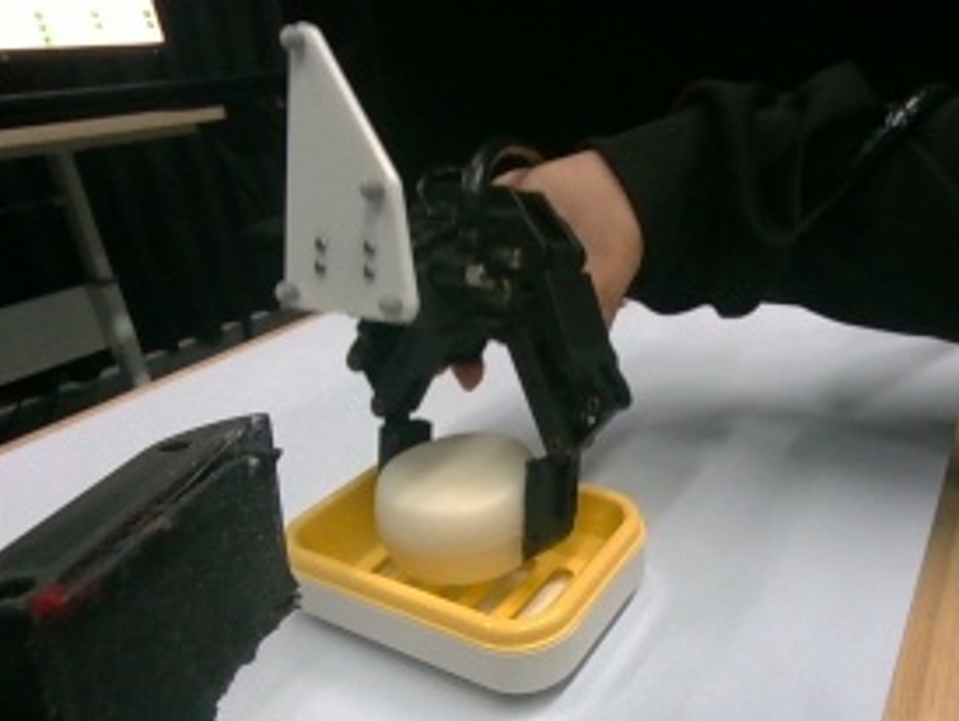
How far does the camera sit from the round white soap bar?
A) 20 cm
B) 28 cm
B
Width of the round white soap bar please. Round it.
6 cm
